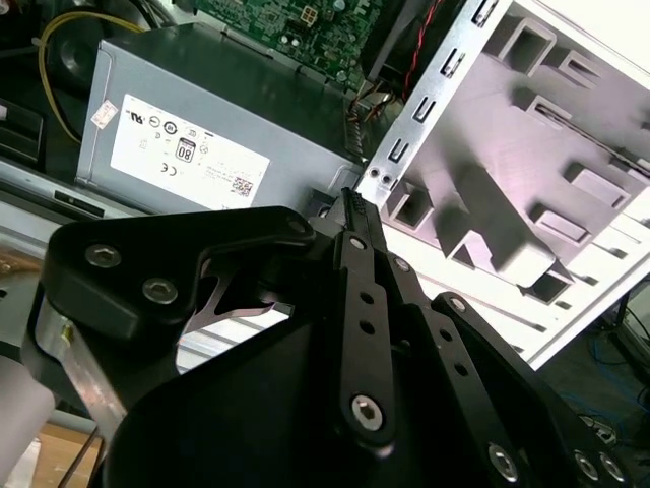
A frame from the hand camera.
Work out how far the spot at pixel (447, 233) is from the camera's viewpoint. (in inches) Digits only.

15.3

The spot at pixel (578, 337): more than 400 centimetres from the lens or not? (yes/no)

No.

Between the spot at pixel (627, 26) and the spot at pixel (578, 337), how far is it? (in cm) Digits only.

155.2

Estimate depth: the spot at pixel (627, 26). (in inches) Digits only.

12.0

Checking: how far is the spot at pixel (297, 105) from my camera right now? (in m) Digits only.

0.250

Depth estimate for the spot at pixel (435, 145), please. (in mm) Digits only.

359

